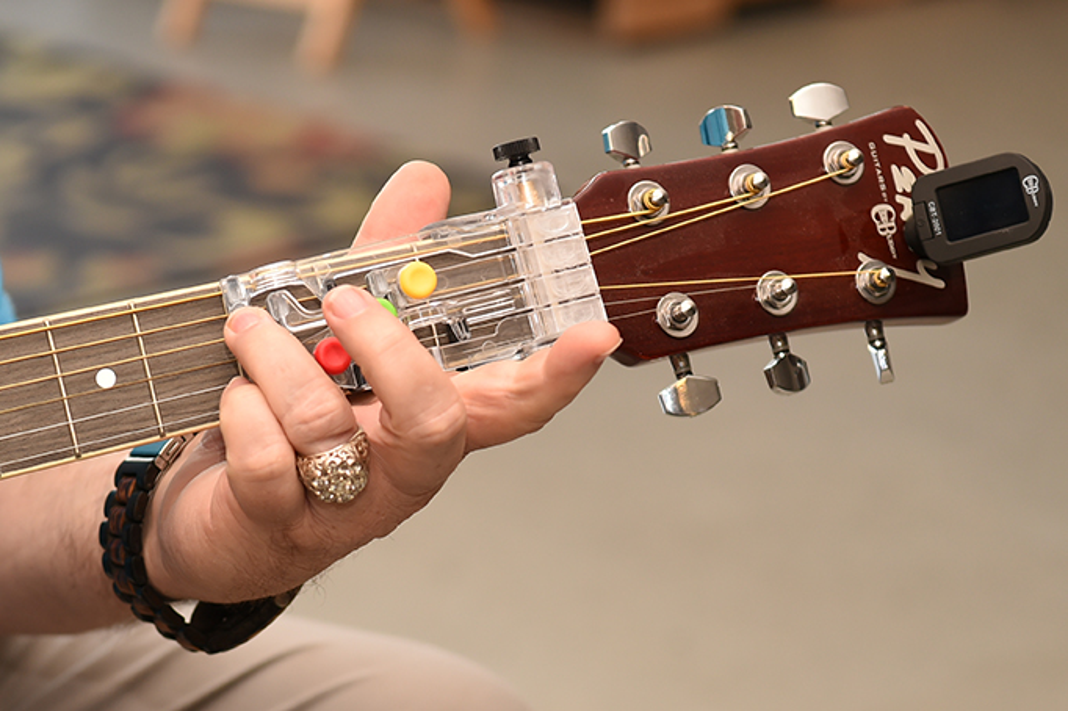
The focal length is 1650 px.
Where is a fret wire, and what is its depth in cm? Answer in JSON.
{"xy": [63, 392], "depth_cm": 57.3}
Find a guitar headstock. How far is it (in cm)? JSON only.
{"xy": [769, 238], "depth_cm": 59.5}
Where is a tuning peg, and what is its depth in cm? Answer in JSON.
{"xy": [688, 390], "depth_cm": 58.0}
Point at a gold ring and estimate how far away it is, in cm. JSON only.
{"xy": [337, 470], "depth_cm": 55.7}
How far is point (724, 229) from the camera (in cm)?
59.5
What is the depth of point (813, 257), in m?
0.596
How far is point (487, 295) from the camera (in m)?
0.577
